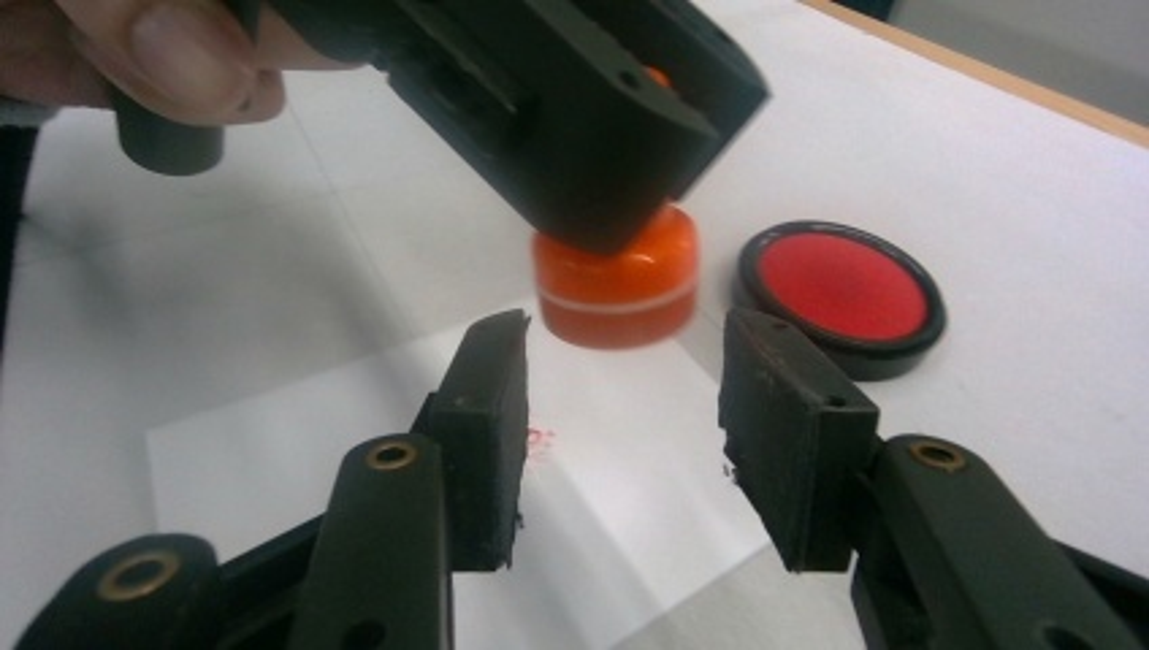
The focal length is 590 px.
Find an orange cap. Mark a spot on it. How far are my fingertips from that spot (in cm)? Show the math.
Where the fingertips would meet: at (620, 358), depth ≈ 11.2 cm
Orange cap: at (616, 299), depth ≈ 8.4 cm
Ahead = object depth − fingertip depth = 8.4 − 11.2 = -2.8 cm
Right of the fingertips ≈ -0.3 cm
Down from the fingertips ≈ -1.0 cm
Total distance = √(ahead² + right² + down²) = √((-2.8)² + (-0.3)² + (-1.0)²) = 3.0 cm
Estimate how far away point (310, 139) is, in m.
0.265
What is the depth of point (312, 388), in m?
0.169
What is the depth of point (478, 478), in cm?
7.0
